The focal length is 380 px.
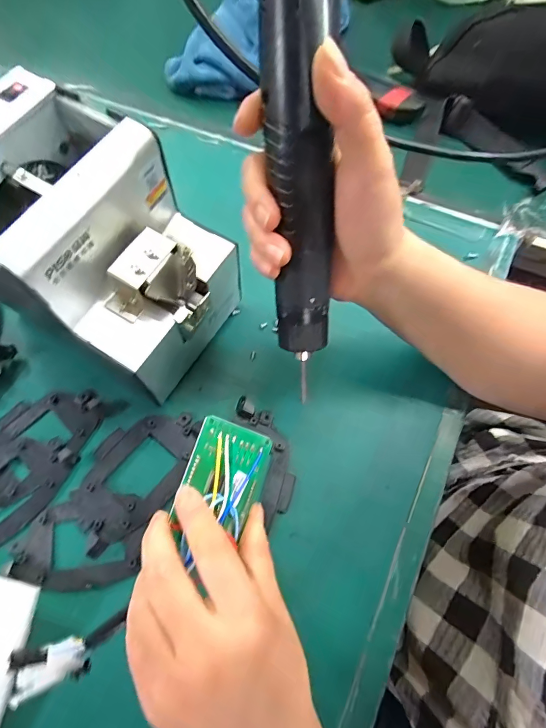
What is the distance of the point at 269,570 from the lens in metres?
0.21

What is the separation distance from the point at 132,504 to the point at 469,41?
22.76 inches

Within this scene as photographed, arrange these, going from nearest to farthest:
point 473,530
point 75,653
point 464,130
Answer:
point 75,653, point 473,530, point 464,130

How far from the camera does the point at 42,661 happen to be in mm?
180

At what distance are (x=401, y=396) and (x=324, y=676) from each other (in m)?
0.22

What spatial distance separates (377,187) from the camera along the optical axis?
0.20 metres

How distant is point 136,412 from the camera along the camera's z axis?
307 mm

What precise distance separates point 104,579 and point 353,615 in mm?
189

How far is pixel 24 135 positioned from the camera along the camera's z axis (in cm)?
25.0

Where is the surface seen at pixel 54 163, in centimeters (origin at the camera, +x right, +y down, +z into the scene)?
(-16.2, -14.5, 27.5)

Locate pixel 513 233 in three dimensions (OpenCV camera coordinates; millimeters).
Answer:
(234, -126, 401)

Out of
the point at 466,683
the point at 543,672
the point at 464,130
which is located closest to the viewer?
the point at 543,672

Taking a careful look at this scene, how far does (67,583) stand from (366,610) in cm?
22.5

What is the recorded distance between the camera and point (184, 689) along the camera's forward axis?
0.505 ft

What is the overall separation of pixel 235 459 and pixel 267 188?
15.8 centimetres

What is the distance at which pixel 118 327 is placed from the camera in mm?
253

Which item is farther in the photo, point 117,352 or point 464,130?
point 464,130

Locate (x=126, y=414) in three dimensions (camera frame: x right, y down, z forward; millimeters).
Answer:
(-125, 44, 306)

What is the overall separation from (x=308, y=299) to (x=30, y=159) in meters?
0.22

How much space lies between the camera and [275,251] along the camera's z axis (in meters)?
0.22

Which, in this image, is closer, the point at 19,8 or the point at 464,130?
the point at 464,130

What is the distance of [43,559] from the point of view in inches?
10.21

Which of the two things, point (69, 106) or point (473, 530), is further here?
point (473, 530)
